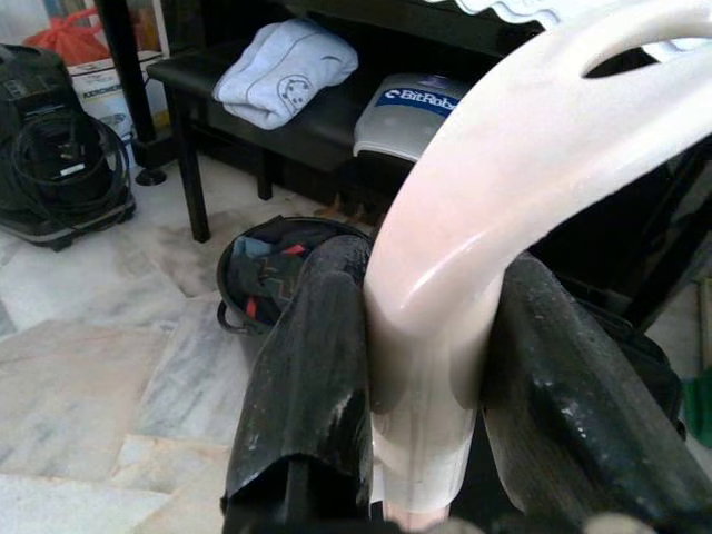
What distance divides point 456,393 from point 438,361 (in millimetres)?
10

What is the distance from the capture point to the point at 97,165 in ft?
3.445

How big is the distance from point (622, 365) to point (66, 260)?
125.5 centimetres

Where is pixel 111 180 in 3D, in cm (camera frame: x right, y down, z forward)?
(-60.2, -19.4, 110.5)

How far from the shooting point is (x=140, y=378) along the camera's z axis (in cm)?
87.0

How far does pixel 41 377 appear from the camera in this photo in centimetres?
85.8

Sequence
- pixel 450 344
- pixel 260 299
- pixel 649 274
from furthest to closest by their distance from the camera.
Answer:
pixel 649 274
pixel 260 299
pixel 450 344

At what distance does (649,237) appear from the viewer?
2.976ft

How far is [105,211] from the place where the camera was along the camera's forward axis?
3.634ft

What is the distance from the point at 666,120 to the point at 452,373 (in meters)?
0.048

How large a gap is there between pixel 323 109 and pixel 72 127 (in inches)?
23.46

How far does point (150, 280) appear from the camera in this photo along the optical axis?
1.051m

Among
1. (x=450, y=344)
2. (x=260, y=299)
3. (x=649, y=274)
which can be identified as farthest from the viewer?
(x=649, y=274)

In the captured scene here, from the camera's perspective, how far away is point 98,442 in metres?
0.780

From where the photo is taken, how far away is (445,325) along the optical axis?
62 millimetres

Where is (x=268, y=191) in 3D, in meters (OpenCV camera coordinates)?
(-0.257, -0.199, 1.314)

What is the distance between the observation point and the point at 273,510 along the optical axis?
70 mm

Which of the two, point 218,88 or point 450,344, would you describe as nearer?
point 450,344

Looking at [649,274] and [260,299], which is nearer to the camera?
[260,299]

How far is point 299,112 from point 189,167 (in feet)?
1.338

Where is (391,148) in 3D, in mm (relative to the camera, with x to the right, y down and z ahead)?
(48, -158, 640)

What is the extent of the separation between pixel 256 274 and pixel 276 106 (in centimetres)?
26.6

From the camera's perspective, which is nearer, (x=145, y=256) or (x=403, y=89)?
(x=403, y=89)
